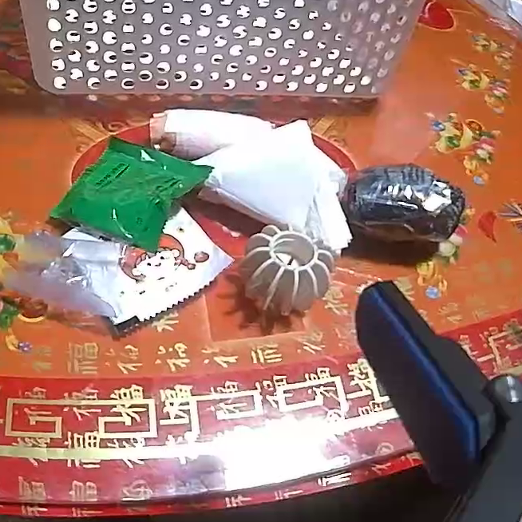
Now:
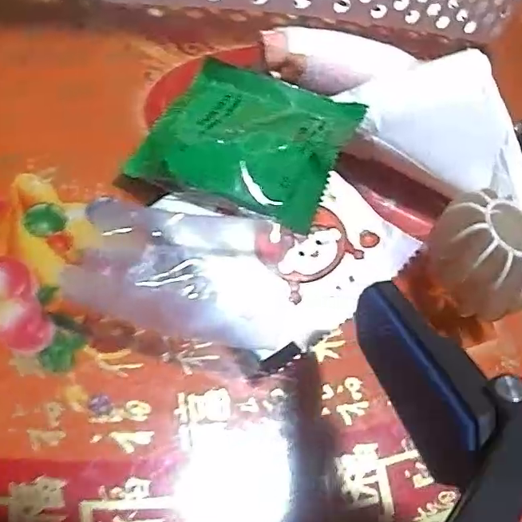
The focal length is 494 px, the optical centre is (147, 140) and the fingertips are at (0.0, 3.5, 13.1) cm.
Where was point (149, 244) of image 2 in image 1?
[57, 257]
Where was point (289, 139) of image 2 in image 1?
[147, 193]
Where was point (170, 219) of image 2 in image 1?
[72, 244]
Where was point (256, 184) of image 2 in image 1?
[120, 223]
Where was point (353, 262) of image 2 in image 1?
[185, 271]
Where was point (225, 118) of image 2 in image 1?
[115, 179]
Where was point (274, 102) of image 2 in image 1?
[153, 167]
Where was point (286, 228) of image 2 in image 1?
[141, 249]
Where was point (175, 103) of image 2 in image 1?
[87, 169]
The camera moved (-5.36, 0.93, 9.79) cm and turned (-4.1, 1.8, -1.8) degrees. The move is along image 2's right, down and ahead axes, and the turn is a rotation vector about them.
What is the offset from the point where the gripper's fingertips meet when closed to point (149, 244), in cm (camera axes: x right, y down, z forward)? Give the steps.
Match in image 1: (57, 257)
Lens distortion: small
With the camera's turn undone = (57, 257) rotated by (4.1, -1.8, 1.8) degrees = (39, 218)
Disparity in x = 39 - 149 = -110 px
Pixels from centre = 39 - 147 = -108 px
Depth = (focal length * move right - pixels from centre * move ahead) / disparity = (494 * (-5.36) - (-108) * 9.79) / (-110) = (-2647.84 - (-1057.32)) / (-110) = -1590.52 / (-110) = 14.5 cm
Right of the camera = (x - centre x) * depth / focal length = (149 - 147) * 14.5 / 494 = 0.1 cm
Down from the camera = (y - centre y) * depth / focal length = (244 - 140) * 14.5 / 494 = 3.1 cm
From the fingertips = (right, down, depth) - fingertips = (0.1, 3.1, 14.5) - (0.0, 3.5, 13.1) = (0.1, -0.4, 1.4) cm
Between the fingers? no
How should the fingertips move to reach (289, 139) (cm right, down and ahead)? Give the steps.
Match in image 1: (147, 193)
Lens distortion: small
With the camera's turn undone = (147, 193) rotated by (4.1, -1.8, 1.8) degrees = (130, 157)
Disparity in x = 130 - 289 = -159 px
Pixels from centre = 130 - 147 = -17 px
Depth = (focal length * move right - pixels from centre * move ahead) / disparity = (494 * (-5.36) - (-17) * 9.79) / (-159) = (-2647.84 - (-166.43)) / (-159) = -2481.41 / (-159) = 15.6 cm
Right of the camera = (x - centre x) * depth / focal length = (289 - 147) * 15.6 / 494 = 4.5 cm
Down from the camera = (y - centre y) * depth / focal length = (139 - 140) * 15.6 / 494 = 0.0 cm
From the fingertips = (right, down, depth) - fingertips = (4.5, 0.0, 15.6) - (0.0, 3.5, 13.1) = (4.5, -3.5, 2.5) cm
Between the fingers? no
